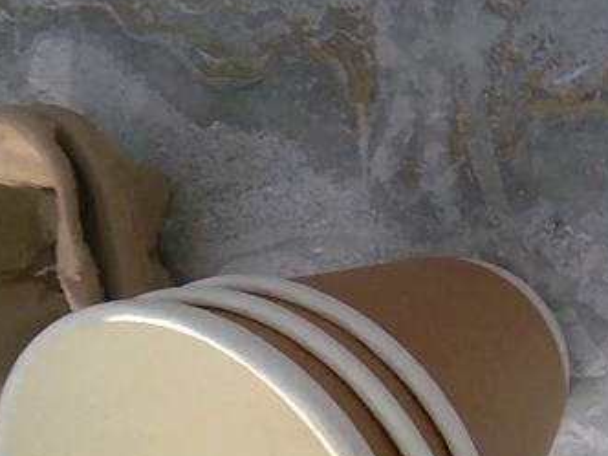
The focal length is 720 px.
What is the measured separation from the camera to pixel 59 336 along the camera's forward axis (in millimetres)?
110

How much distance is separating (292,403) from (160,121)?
0.645ft

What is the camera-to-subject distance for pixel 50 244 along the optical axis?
291 millimetres

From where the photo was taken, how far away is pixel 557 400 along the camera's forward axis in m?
0.169

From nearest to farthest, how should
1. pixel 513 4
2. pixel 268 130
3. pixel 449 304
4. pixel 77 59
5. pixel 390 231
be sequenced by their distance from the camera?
pixel 449 304
pixel 513 4
pixel 390 231
pixel 268 130
pixel 77 59

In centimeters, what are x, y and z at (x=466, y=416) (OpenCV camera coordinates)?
(2.5, 2.9, 10.5)

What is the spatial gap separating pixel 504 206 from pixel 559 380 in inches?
1.97

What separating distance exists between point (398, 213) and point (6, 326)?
160 mm

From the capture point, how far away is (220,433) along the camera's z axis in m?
0.119

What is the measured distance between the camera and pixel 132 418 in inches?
4.75

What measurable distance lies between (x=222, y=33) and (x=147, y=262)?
0.081 m

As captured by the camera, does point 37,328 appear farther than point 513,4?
Yes

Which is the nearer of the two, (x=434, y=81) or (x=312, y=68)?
(x=434, y=81)

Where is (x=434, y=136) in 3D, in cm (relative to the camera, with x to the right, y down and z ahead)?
(3.8, -2.6, 20.6)

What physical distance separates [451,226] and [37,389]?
0.125m

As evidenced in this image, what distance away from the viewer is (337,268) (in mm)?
230

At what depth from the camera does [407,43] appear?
0.684ft

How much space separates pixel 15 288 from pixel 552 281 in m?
0.199

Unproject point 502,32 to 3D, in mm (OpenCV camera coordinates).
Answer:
(53, -52, 192)

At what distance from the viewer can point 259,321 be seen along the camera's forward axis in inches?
4.09

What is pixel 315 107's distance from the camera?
229mm

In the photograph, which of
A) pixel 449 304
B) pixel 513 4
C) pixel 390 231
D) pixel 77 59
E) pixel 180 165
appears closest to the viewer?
pixel 449 304

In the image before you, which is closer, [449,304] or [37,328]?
[449,304]
